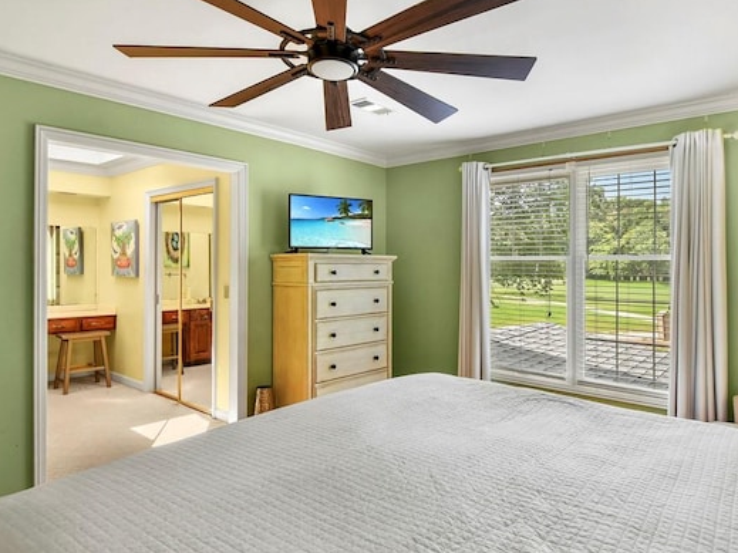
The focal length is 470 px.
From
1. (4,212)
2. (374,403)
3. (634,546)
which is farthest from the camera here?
(4,212)

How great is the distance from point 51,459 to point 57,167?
11.5ft

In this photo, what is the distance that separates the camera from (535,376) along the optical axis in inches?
161

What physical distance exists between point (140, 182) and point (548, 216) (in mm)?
4310

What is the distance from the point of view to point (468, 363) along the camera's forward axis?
423 cm

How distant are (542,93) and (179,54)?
2277 mm

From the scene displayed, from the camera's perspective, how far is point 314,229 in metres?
4.04

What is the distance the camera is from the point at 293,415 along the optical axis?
6.14ft

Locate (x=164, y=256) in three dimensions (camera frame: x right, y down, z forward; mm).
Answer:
(-2235, -219, 5128)

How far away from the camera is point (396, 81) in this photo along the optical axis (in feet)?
6.76

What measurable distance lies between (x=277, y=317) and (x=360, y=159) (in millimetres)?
1859

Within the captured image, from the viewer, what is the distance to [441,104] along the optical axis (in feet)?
7.66

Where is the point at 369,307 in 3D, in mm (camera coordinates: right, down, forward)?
(-3, 273, 4168)

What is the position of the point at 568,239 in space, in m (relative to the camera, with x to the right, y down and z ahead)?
(1.63, -0.30, 3.90)

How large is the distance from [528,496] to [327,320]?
2688 millimetres

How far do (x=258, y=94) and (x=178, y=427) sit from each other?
309cm

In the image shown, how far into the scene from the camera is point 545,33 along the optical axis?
2.29 m

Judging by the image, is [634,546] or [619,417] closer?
[634,546]

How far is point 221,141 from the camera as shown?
3607 millimetres

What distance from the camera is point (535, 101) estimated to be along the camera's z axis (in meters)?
3.25

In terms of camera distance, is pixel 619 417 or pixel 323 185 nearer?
pixel 619 417

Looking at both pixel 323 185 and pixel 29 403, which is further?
pixel 323 185

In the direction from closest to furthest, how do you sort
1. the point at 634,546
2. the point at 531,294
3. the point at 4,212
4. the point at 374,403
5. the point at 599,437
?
the point at 634,546
the point at 599,437
the point at 374,403
the point at 4,212
the point at 531,294
